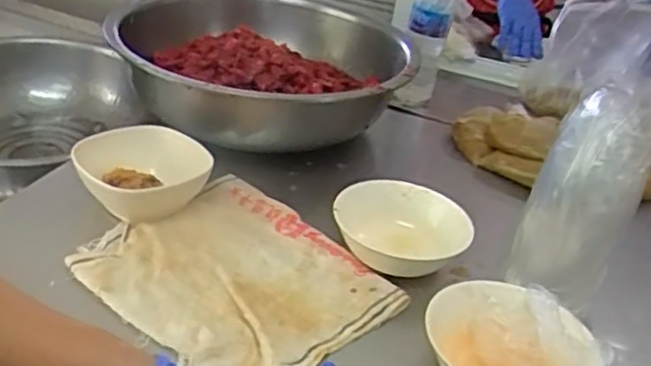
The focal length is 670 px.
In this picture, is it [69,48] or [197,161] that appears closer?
[197,161]

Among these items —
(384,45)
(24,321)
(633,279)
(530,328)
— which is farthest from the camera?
(384,45)

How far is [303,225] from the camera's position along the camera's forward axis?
71.9cm

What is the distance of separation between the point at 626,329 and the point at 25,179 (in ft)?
2.493

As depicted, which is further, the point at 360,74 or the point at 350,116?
the point at 360,74

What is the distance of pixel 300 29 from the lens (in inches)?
41.71

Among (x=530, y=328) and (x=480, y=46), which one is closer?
(x=530, y=328)

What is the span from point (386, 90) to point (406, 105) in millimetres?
271

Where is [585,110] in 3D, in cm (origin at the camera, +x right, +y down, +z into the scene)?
(22.0, -6.1, 58.1)

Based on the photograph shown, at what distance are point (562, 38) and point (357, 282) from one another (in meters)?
0.631

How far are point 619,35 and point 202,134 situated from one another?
26.30 inches

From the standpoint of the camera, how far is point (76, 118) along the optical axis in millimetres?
1193

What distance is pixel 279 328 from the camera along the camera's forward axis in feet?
1.961

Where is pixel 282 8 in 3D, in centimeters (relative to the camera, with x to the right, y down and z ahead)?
(-6.8, -27.5, 106.2)

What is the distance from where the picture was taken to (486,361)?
0.572 metres

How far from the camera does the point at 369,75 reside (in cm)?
99.4

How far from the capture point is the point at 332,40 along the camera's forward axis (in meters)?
1.056

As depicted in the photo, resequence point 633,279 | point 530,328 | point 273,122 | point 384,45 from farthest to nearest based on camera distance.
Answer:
point 384,45
point 273,122
point 633,279
point 530,328

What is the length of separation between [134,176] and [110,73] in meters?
0.475

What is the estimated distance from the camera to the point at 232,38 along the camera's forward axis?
950 mm

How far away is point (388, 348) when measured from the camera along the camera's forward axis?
0.600m

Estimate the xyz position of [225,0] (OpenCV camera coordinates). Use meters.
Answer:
(-0.155, -0.284, 1.043)

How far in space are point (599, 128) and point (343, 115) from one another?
31.3cm
